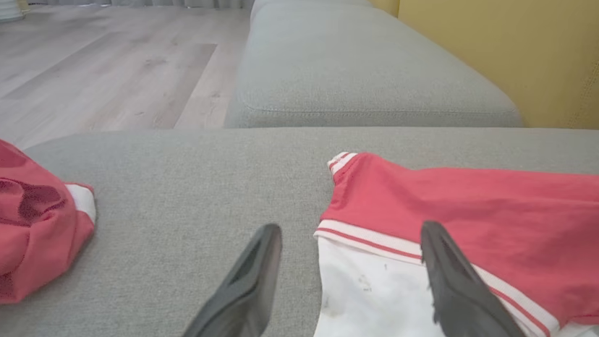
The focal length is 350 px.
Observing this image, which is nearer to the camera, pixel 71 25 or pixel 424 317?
pixel 424 317

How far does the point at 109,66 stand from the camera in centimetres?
195.2

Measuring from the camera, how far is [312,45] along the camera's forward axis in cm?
82.8

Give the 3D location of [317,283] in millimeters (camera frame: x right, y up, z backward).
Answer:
(12, -76, -228)

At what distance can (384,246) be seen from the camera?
229 mm

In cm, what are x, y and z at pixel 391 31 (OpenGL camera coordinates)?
(26.1, 39.0, -101.6)

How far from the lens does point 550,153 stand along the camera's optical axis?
0.38 m

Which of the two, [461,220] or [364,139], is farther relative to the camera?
[364,139]

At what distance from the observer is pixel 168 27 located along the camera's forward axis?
108.86 inches

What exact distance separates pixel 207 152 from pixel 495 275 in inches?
11.95

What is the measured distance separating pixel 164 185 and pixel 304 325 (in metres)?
0.20

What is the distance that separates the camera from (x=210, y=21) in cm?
303.6

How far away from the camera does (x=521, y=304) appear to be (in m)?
0.18

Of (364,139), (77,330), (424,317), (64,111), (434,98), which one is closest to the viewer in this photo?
(424,317)

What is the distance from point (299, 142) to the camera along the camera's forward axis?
1.364 feet

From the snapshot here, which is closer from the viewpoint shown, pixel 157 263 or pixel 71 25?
pixel 157 263

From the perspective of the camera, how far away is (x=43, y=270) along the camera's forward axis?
228mm

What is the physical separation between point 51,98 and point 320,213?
1.65 m

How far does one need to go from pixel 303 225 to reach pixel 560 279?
0.585ft

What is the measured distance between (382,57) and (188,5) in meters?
3.32

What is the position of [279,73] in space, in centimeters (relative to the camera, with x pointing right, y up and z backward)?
(-3.5, 17.9, -70.0)

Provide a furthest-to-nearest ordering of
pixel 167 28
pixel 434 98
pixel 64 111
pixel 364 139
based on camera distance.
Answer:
pixel 167 28 → pixel 64 111 → pixel 434 98 → pixel 364 139

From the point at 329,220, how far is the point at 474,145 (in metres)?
0.24
